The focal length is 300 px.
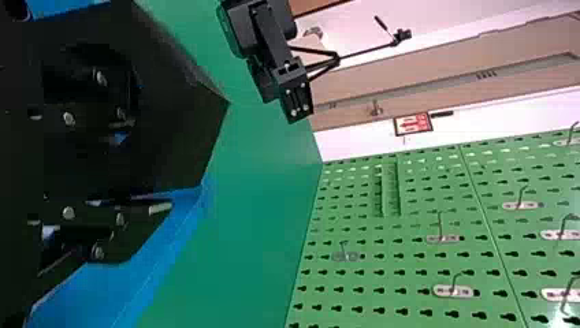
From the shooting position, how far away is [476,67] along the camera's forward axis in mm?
1837

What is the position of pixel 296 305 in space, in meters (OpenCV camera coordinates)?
(0.012, 0.354, 0.751)

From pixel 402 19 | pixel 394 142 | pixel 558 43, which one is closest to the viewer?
pixel 394 142

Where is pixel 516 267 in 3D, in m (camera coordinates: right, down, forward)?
(0.500, 0.224, 0.648)

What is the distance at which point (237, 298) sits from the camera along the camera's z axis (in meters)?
0.553

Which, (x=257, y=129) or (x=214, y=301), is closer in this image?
(x=214, y=301)

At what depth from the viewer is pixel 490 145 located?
3.245 feet

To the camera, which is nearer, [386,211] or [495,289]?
[495,289]

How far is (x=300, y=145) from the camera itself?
1022 millimetres

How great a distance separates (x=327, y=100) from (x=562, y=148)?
147.7 centimetres

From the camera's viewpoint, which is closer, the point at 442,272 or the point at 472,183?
the point at 442,272

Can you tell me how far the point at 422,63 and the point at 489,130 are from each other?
0.867 m

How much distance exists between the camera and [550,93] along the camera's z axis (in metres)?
1.297

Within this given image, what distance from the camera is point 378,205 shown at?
934 millimetres

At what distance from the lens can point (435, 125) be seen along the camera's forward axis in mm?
1382

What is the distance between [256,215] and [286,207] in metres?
0.172

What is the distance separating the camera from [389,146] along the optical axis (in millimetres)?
1386

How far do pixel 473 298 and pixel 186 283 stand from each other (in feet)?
1.927

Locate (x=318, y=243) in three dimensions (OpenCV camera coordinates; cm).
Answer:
(8.0, 23.2, 88.7)

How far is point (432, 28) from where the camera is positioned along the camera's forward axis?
2.186m

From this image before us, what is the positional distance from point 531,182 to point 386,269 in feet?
1.587

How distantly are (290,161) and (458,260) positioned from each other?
0.516m

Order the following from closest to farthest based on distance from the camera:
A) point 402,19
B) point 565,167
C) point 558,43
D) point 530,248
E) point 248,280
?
1. point 248,280
2. point 530,248
3. point 565,167
4. point 558,43
5. point 402,19
